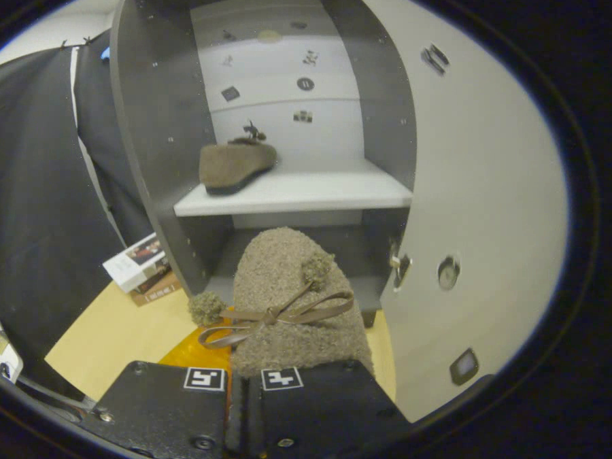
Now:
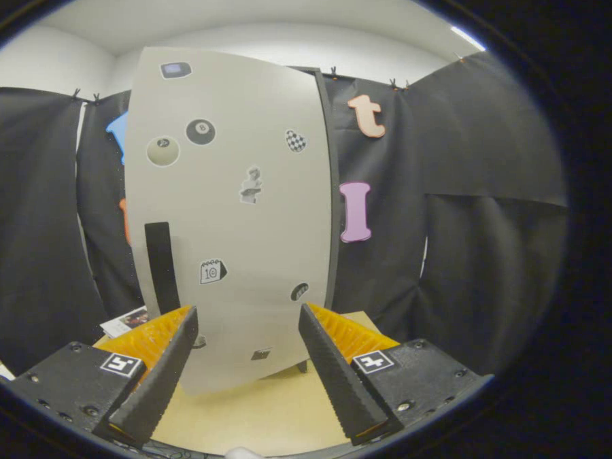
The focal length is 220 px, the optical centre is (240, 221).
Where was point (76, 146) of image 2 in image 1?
[71, 83]
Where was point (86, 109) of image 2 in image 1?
[77, 51]
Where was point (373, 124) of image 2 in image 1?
out of view
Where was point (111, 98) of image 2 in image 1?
[102, 34]
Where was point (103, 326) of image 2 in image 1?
[106, 264]
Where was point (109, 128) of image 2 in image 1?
[103, 57]
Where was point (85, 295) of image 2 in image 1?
[100, 232]
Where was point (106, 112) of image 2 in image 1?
[99, 47]
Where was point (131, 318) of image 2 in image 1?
[139, 249]
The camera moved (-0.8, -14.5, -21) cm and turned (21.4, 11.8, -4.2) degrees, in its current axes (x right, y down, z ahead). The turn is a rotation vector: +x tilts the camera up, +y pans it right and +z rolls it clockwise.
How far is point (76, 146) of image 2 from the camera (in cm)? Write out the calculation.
In image 1: (71, 83)
Lens distortion: too large to triangulate
Depth ≈ 82.1 cm
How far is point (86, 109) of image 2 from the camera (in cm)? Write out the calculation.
In image 1: (77, 51)
Lens distortion: too large to triangulate
Depth ≈ 81.3 cm
